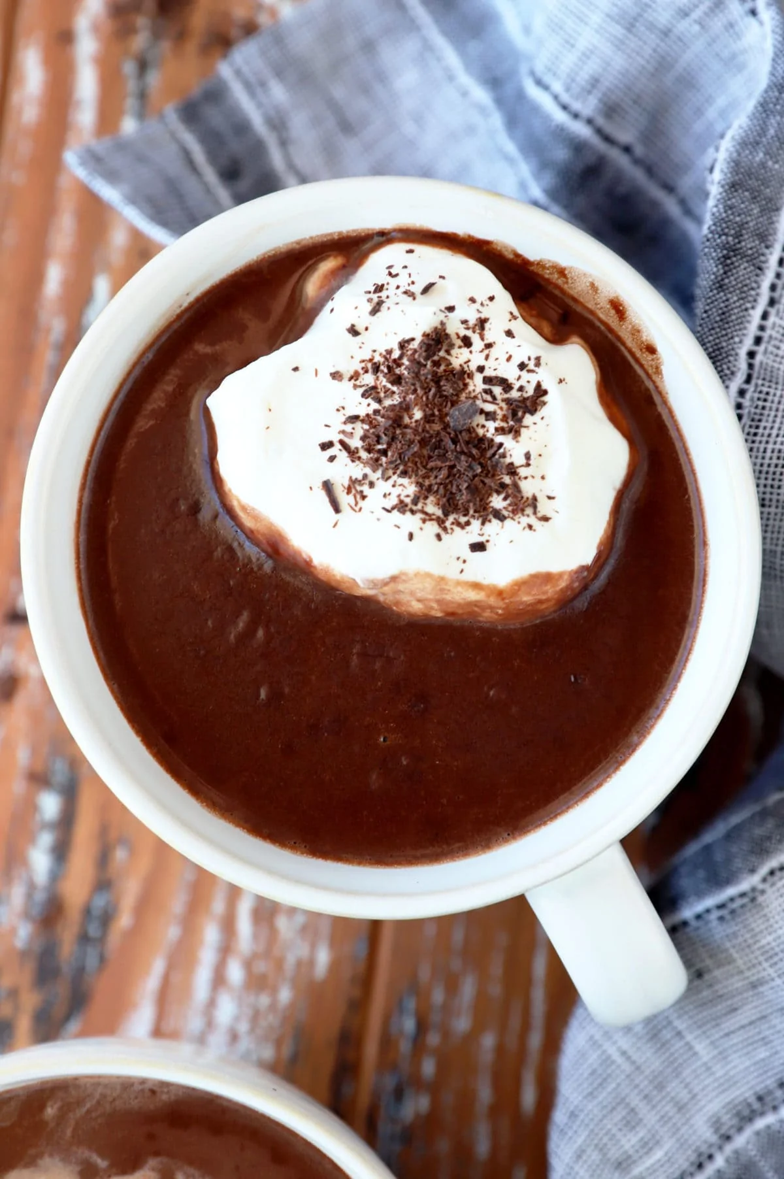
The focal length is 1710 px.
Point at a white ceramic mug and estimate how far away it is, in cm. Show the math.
Pixel: (564, 843)
Endpoints: (163, 253), (681, 985)
Apparent span = √((681 − 163)² + (985 − 253)²) = 897 px
True span ≈ 11.9 cm
Depth = focal length × true span ÷ apparent span = 1710 × 11.9 ÷ 897 = 22.7 cm
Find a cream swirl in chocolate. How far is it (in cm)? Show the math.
Pixel: (423, 444)
Endpoints: (232, 372), (615, 514)
Apparent span = √((615 − 232)² + (514 − 372)²) = 408 px
True span ≈ 5.2 cm
Depth = focal length × true span ÷ apparent span = 1710 × 5.2 ÷ 408 = 21.8 cm
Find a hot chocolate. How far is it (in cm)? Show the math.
Pixel: (451, 579)
Endpoints: (379, 862), (398, 230)
Apparent span = √((398 − 379)² + (862 − 230)²) = 632 px
True span ≈ 8.4 cm
Depth = focal length × true span ÷ apparent span = 1710 × 8.4 ÷ 632 = 22.7 cm
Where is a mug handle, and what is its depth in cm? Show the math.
Pixel: (611, 940)
Endpoints: (573, 872), (651, 1013)
Apparent span = √((651 − 573)² + (1013 − 872)²) = 161 px
True span ≈ 2.2 cm
Depth = focal length × true span ÷ apparent span = 1710 × 2.2 ÷ 161 = 23.4 cm
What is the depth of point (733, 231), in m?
0.248
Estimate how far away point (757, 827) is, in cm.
26.4
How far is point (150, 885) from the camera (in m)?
0.277
